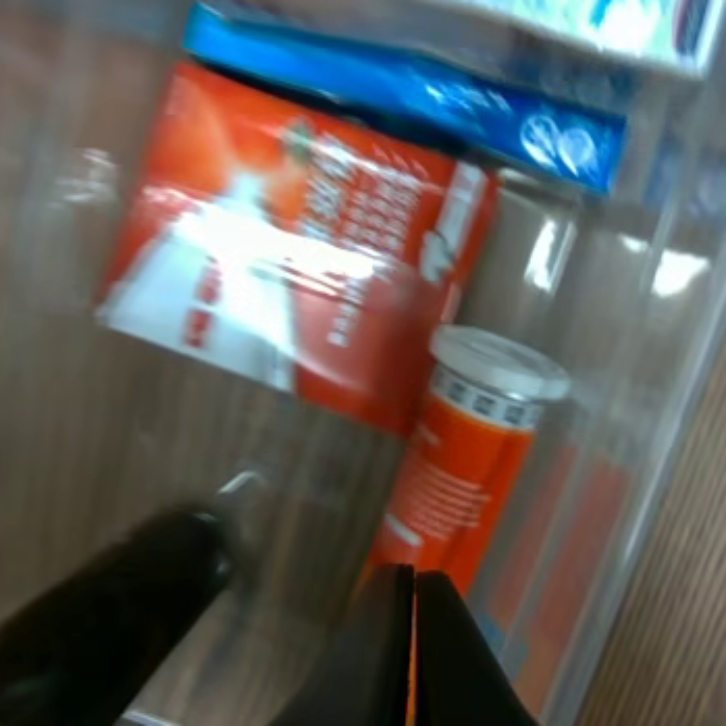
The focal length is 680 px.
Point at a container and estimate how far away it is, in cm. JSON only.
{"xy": [19, 427], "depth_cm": 21.3}
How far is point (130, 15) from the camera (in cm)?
19.8
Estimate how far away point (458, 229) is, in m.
0.17
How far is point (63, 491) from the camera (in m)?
0.21
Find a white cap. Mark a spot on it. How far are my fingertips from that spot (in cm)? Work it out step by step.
Where the fingertips would meet: at (402, 597), depth: about 9.5 cm
White cap: at (496, 363), depth: about 15.2 cm
Ahead = object depth - fingertip depth = 15.2 - 9.5 = 5.7 cm
Right of the fingertips: about 2.1 cm
Down from the fingertips: about -3.3 cm
Straight-line distance = sqrt(ahead^2 + right^2 + down^2) = sqrt(5.7^2 + 2.1^2 + (-3.3)^2) = 6.9 cm
